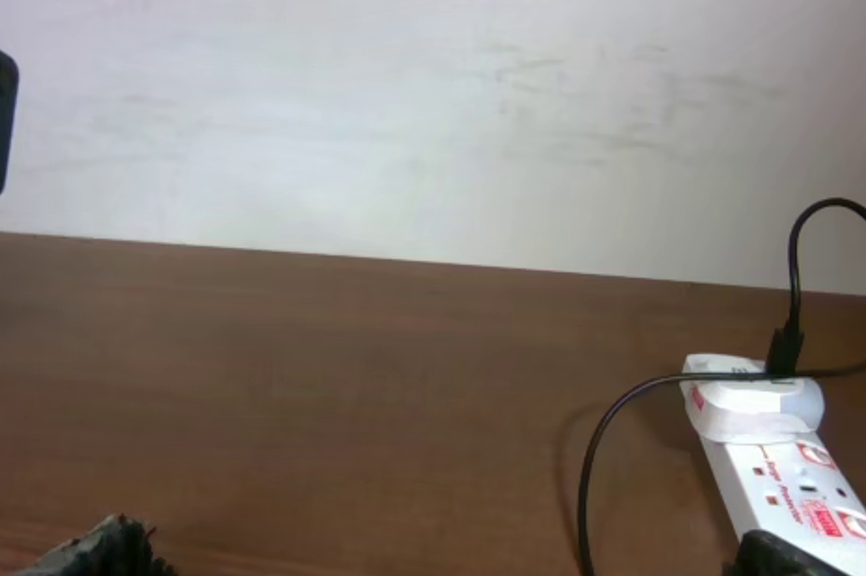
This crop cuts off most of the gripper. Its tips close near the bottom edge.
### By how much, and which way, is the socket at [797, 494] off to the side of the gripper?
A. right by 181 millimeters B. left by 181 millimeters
A.

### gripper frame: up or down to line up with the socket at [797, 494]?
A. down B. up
A.

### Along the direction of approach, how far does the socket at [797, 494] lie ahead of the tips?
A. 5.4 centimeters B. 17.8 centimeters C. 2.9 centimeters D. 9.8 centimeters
B.

